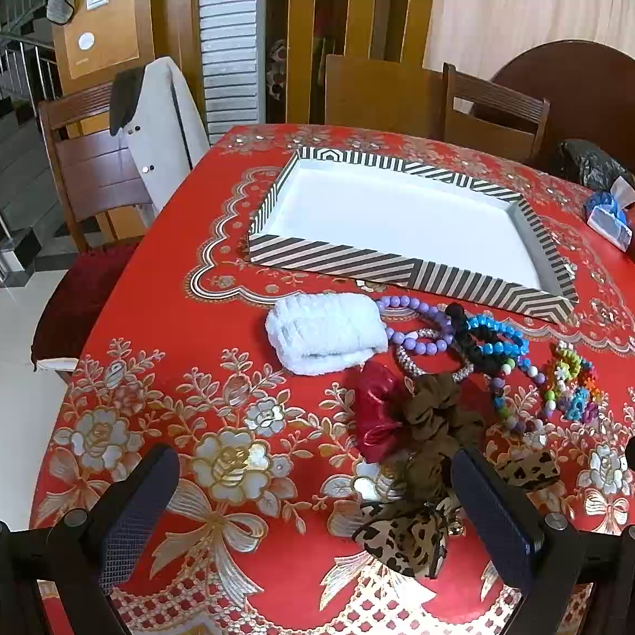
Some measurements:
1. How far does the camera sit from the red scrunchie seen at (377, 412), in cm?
21.0 centimeters
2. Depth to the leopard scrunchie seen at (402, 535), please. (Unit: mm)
158 millimeters
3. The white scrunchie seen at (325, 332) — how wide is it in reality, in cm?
5.5 centimeters
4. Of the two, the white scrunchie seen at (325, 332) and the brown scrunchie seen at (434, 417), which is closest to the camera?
The brown scrunchie
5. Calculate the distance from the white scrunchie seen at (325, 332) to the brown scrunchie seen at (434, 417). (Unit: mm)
87 millimeters
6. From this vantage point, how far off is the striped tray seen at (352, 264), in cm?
28.2 centimeters
